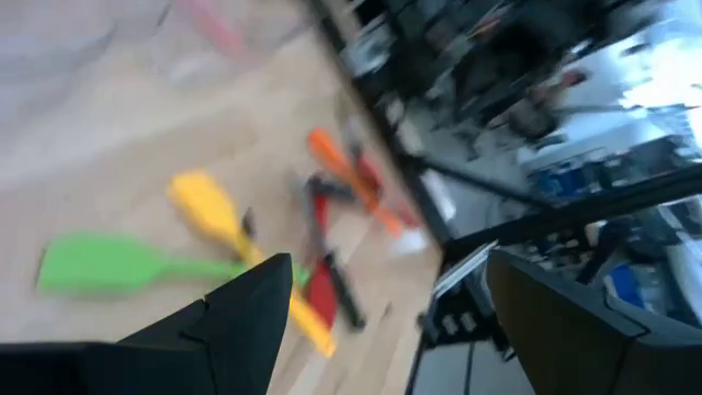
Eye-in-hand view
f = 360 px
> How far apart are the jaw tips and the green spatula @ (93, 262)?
21.8 centimetres
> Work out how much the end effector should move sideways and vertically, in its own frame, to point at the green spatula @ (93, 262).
18.1 centimetres to the left / 6.1 centimetres down
